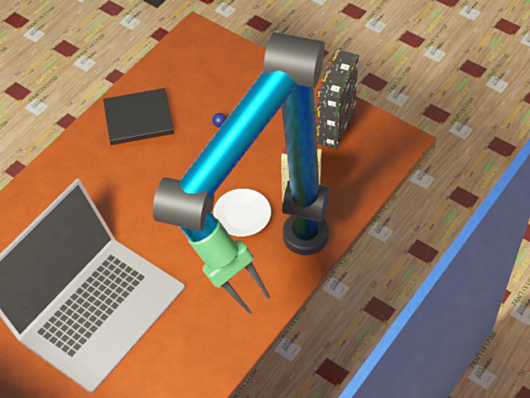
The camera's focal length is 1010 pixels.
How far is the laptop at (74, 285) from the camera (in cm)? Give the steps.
Actual span ≈ 36.7 cm
Opposite edges: (21, 232), (134, 345)
Apparent span = √((134 - 21)² + (345 - 232)²) = 160 px
Depth = focal length × actual span / apparent span = 1010 × 36.7 / 160 = 231.7 cm
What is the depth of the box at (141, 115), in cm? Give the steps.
Actual span ≈ 16.9 cm
Opposite edges: (107, 122), (168, 110)
Apparent span = √((168 - 107)² + (122 - 110)²) = 62 px
Depth = focal length × actual span / apparent span = 1010 × 16.9 / 62 = 275.3 cm
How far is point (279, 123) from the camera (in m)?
2.736
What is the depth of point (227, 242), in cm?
195.4
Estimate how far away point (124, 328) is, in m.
2.376
